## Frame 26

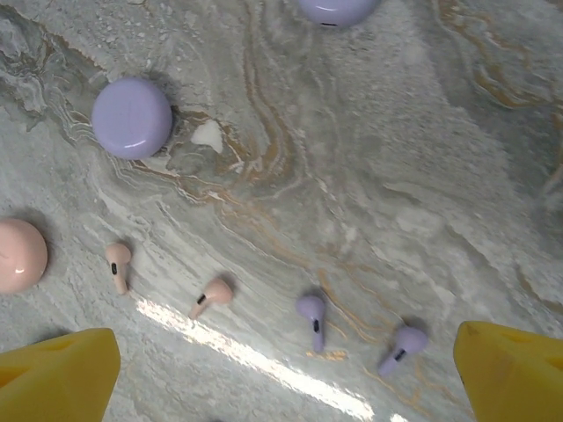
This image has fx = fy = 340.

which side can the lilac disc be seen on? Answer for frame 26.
Left
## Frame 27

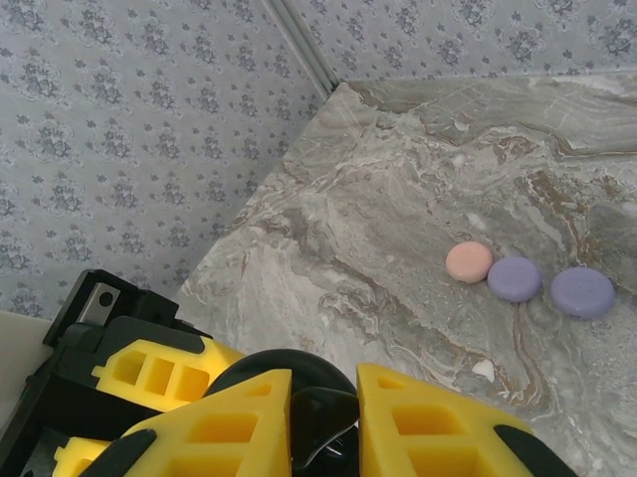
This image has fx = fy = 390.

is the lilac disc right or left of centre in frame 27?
Right
